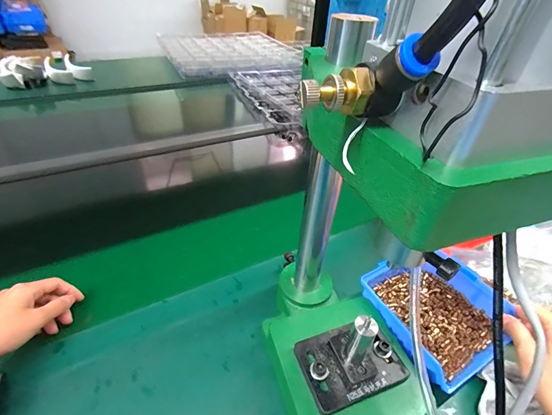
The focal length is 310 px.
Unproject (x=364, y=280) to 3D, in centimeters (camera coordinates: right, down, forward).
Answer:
(10.6, 8.7, 36.9)

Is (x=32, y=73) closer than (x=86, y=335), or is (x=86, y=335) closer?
(x=86, y=335)

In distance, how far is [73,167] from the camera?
64.5 cm

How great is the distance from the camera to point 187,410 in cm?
30.9

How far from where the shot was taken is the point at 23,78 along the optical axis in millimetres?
969

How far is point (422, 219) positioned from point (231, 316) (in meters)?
0.312

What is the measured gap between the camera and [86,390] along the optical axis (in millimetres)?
312

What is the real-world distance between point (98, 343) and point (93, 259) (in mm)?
150

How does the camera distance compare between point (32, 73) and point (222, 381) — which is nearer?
point (222, 381)

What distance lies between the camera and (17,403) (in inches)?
11.63

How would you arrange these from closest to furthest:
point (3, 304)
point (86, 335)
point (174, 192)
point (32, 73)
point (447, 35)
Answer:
point (447, 35) → point (3, 304) → point (86, 335) → point (32, 73) → point (174, 192)

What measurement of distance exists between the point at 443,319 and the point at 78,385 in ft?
1.355

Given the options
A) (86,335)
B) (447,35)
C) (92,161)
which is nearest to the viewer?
(447,35)

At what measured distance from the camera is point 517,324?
32.0 cm

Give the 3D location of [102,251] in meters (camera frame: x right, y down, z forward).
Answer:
(-0.263, 0.066, 0.466)

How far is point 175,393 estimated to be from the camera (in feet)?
1.049

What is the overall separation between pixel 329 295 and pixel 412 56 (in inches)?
12.20

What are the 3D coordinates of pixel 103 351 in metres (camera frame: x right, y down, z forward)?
(-0.190, 0.158, 0.340)

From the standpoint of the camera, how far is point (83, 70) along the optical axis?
1.027m

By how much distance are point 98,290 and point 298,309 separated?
0.909ft

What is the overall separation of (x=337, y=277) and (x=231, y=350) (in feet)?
0.587

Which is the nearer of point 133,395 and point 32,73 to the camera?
point 133,395

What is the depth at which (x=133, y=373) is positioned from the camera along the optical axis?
327 millimetres
